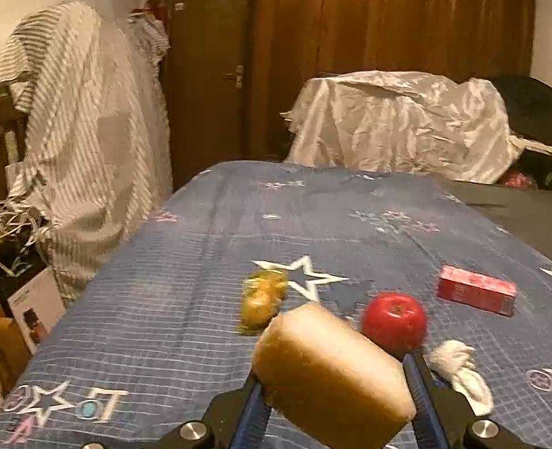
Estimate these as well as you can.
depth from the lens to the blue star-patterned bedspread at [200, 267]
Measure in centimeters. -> The blue star-patterned bedspread at [200, 267] sits about 53.8 cm away.
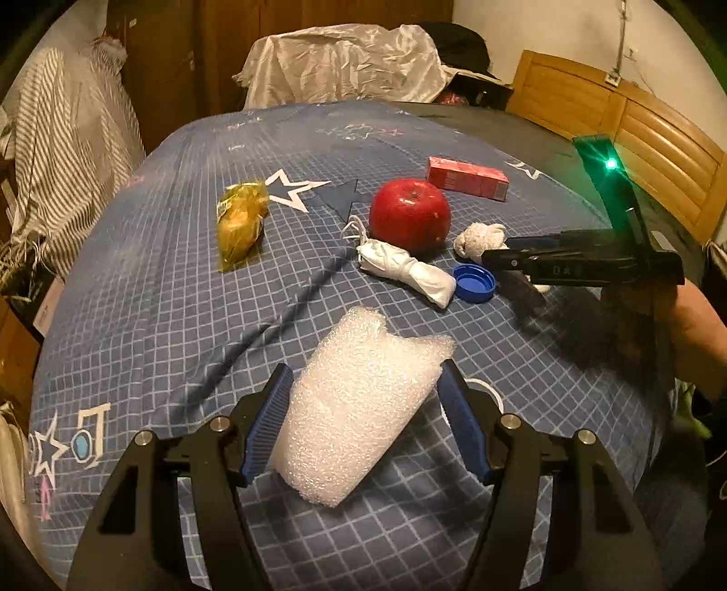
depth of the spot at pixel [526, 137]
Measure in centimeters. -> The spot at pixel [526, 137] sits about 82.1 cm away.
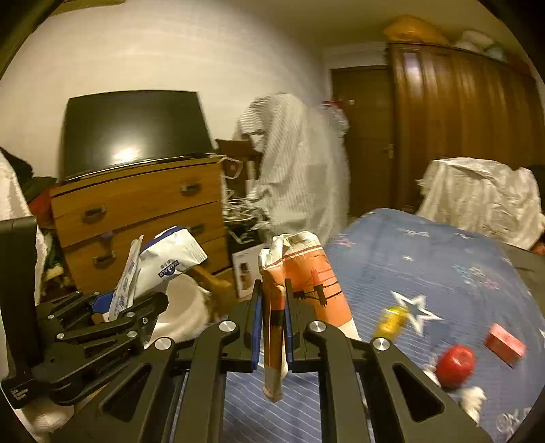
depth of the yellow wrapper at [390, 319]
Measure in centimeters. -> The yellow wrapper at [390, 319] sits about 31.2 cm away.
